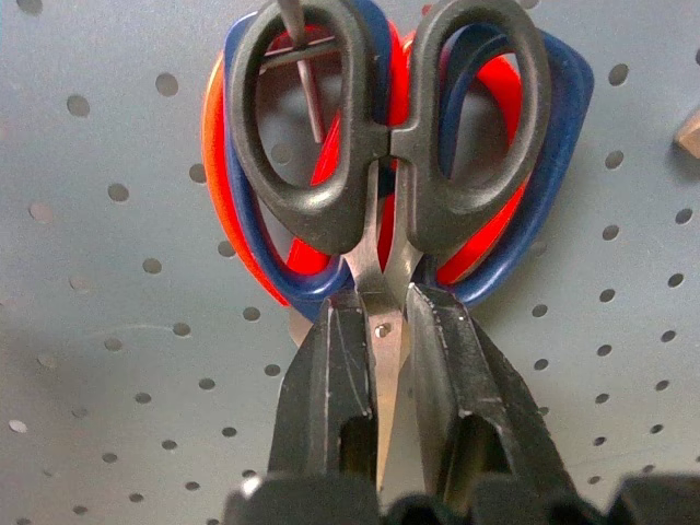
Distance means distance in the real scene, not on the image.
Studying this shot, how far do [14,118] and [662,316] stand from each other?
0.736ft

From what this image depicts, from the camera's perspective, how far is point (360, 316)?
0.082 m

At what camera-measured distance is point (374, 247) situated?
3.91 inches

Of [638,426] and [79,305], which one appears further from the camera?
[638,426]

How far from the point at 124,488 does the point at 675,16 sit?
10.07 inches

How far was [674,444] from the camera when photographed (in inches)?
7.76

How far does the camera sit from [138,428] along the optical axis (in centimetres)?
16.6

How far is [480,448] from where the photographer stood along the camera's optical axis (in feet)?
0.211

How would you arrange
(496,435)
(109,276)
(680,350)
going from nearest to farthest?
(496,435), (109,276), (680,350)

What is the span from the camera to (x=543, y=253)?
146mm

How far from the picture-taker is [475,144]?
0.127 m

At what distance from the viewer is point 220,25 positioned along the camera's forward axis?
110 millimetres

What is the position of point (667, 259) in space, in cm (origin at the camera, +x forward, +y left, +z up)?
(15.2, -11.3, 0.2)

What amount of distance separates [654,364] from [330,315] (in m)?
0.160

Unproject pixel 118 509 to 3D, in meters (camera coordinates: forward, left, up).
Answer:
(0.186, 0.101, -0.107)

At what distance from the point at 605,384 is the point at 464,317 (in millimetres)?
133

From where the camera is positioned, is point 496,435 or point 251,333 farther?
point 251,333

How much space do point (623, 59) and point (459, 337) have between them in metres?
0.103

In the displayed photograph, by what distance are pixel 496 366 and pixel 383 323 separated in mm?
39

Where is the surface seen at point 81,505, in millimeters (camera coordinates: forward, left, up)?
(183, 116, -104)

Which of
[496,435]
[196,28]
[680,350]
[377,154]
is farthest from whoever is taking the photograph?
[680,350]

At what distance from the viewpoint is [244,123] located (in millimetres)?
85

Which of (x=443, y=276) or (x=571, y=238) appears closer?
(x=443, y=276)
